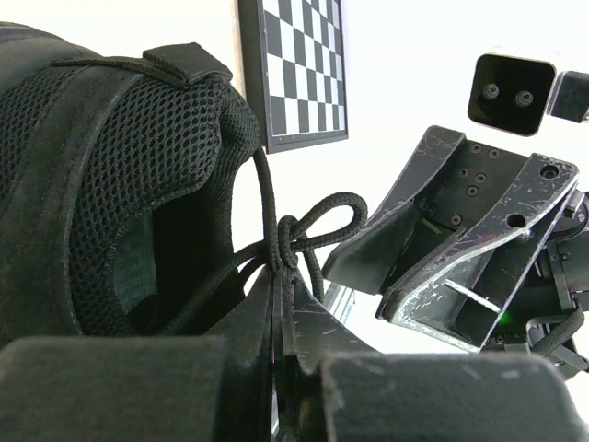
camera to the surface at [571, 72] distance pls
about 207 mm
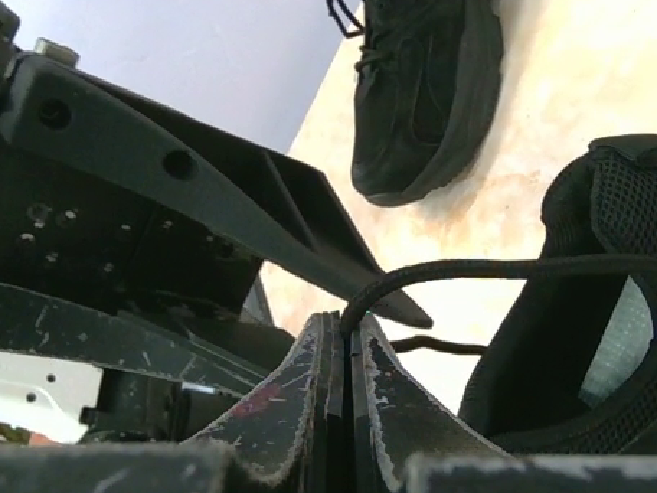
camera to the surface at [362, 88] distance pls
about 416 mm
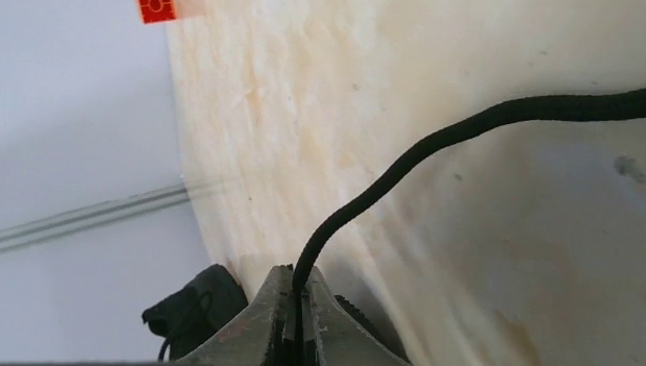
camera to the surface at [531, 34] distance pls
about 88 mm
